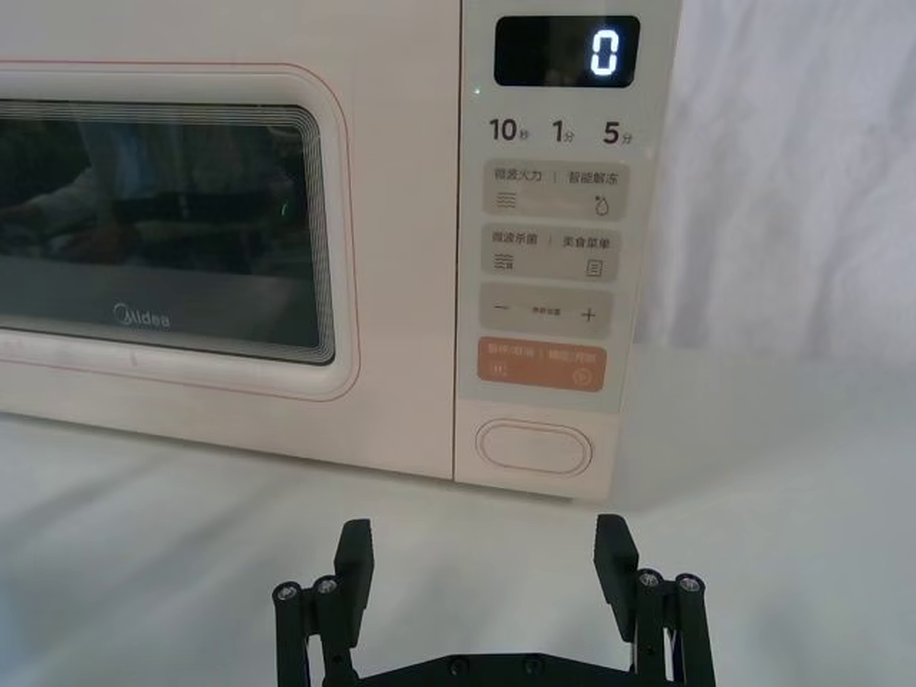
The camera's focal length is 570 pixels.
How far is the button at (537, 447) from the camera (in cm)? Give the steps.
Actual size ≈ 5.5 cm
Edges: (476, 439), (590, 454)
Size in pixels = √((590 − 476)² + (454 − 439)²) = 115 px
Distance = focal length × actual size / size in pixels = 570 × 5.5 / 115 = 27.3 cm
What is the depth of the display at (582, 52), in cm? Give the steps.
Actual size ≈ 5.1 cm
Edges: (495, 52), (637, 52)
Size in pixels = 637 − 495 = 142 px
Distance = focal length × actual size / size in pixels = 570 × 5.1 / 142 = 20.5 cm
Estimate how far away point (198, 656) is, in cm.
21.8
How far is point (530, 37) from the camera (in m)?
0.206
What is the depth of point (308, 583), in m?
0.251
